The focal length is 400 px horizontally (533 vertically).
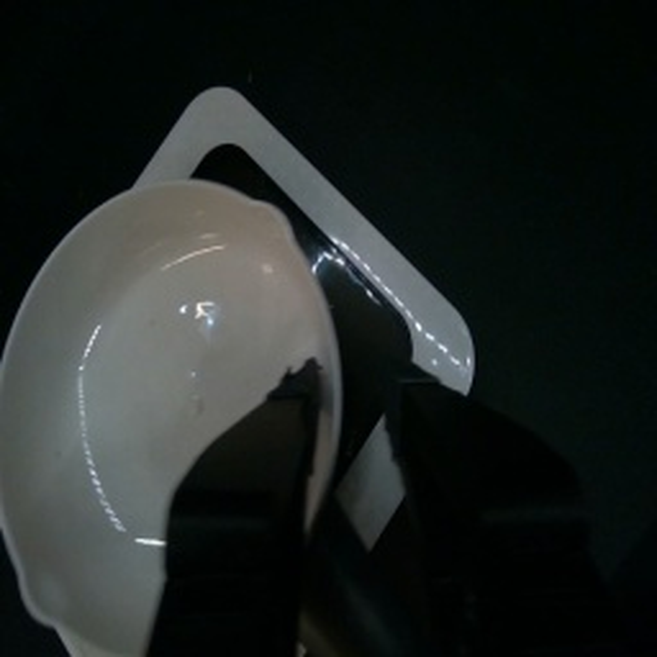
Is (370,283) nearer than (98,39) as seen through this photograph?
Yes

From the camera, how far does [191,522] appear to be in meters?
0.070

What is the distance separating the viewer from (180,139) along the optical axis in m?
0.180

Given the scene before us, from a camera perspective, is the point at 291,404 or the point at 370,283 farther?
the point at 370,283

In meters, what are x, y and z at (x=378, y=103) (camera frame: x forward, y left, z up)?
(0.195, -0.023, 0.081)

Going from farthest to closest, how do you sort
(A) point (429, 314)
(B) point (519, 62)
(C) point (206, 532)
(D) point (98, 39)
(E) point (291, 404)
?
1. (D) point (98, 39)
2. (B) point (519, 62)
3. (A) point (429, 314)
4. (E) point (291, 404)
5. (C) point (206, 532)

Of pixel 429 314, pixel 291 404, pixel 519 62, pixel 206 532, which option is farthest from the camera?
pixel 519 62

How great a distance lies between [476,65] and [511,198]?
0.054 meters

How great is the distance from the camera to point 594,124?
0.176m

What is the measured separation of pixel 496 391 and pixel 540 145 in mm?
86

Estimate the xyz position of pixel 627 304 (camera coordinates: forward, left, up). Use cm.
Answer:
(16.1, -12.0, 0.7)

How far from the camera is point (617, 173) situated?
17.1cm

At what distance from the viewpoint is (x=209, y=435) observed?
0.158 metres

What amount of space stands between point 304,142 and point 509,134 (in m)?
0.096

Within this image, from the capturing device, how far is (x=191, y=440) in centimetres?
15.9

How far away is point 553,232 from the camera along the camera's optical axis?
0.560ft

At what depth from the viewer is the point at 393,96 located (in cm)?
19.5

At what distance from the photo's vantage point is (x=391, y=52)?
199mm

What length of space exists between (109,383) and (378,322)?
4.37 inches

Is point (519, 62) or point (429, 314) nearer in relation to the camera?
point (429, 314)

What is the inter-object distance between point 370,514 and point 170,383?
8.7 centimetres

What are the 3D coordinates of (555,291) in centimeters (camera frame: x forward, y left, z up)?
(16.6, -9.3, 1.1)

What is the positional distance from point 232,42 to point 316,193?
4.00 inches
